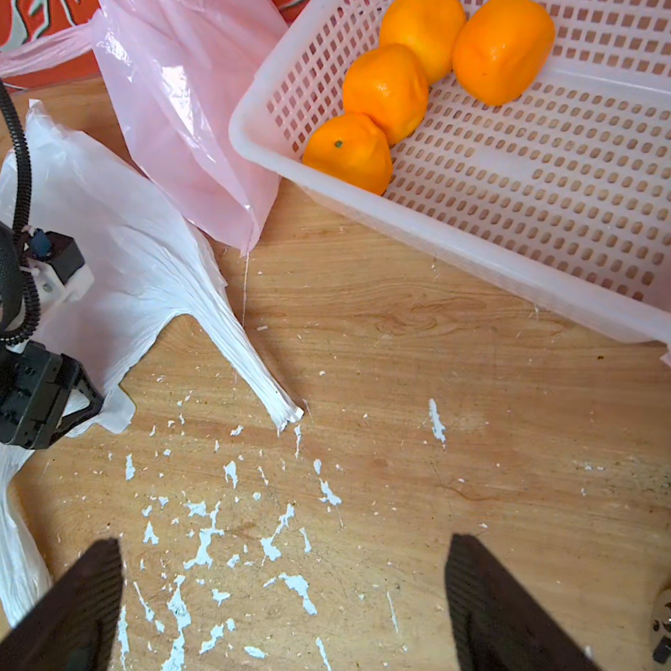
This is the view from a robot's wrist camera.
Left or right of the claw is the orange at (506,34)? My answer: right.
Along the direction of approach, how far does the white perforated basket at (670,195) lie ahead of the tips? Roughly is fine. 10 inches.
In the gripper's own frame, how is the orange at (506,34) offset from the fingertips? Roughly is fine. The TCP reaches the orange at (506,34) after a tool-frame translation of 6 inches to the right, 4 inches up and 13 inches forward.
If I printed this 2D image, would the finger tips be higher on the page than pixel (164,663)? Yes.
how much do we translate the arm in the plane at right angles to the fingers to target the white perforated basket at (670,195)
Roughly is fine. Adjust 11 inches to the right and 0 inches up.
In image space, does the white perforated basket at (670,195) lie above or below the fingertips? In the camera image, the white perforated basket at (670,195) is above the fingertips.
